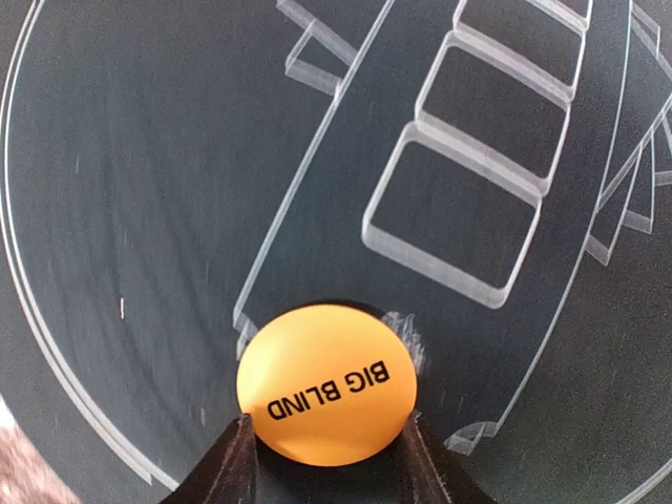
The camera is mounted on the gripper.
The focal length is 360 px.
**How far from the camera would you say pixel (507, 191) is? Report lengths in m. A rough figure will do.**
Close to 0.09 metres.

**So how far away from us is pixel (423, 243) in this picture? Report lengths in m. A rough figure will do.**
I'd say 0.09 metres.

**Can you tell how far pixel (49, 386) is from the camera? Report lengths in m. A rough figure will do.**
That's 0.10 metres.

**Tell me how far into the scene pixel (550, 480) sits, measured from the camera. Report lengths in m. A rough figure will do.**
I'd say 0.09 metres.

